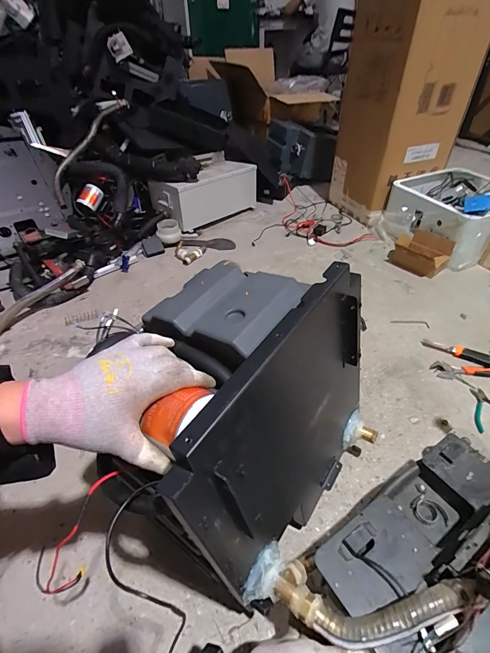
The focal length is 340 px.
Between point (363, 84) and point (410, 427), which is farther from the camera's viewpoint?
point (363, 84)

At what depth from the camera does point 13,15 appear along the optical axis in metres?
1.210

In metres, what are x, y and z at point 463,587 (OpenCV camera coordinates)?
(0.262, 0.312, 0.407)

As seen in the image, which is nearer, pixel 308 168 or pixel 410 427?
pixel 410 427

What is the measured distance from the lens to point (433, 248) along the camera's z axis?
125.9 cm

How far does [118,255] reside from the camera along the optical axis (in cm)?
132.4

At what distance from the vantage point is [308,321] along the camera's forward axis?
409 mm

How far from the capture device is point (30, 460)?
1.058ft

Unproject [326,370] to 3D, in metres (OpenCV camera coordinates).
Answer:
(0.121, 0.065, 0.501)

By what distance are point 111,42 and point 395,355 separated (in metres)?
1.791

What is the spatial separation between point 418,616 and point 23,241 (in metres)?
1.446

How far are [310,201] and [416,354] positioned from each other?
3.697 feet

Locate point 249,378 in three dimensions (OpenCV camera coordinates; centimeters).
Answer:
(0.4, 5.0, 32.8)

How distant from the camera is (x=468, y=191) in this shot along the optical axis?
4.381 ft

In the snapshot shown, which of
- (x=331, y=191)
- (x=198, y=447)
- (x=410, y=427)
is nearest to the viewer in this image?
(x=198, y=447)

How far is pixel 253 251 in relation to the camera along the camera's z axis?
4.447 ft

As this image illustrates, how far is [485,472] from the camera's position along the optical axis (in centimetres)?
54.7

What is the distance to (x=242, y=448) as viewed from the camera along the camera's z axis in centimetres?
34.9

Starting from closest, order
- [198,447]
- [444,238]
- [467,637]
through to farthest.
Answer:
[198,447], [467,637], [444,238]

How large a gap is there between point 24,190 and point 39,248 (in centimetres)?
22.9

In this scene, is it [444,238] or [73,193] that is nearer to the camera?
[444,238]

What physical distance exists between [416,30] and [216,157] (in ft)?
2.864

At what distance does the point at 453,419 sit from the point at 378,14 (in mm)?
1409
